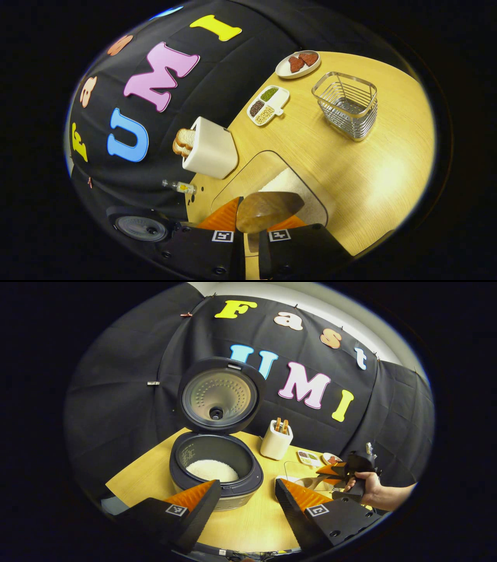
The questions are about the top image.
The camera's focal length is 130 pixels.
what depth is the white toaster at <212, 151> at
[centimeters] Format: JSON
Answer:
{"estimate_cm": 34.2}
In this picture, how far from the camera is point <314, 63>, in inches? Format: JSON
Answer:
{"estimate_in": 11.8}
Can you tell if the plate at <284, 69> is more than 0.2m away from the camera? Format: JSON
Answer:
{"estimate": true}
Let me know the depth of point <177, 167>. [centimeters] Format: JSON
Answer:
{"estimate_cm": 63.8}
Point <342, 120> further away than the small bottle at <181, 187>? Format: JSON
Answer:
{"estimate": false}
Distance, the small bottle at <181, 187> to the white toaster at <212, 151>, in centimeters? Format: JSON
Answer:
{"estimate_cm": 36.0}
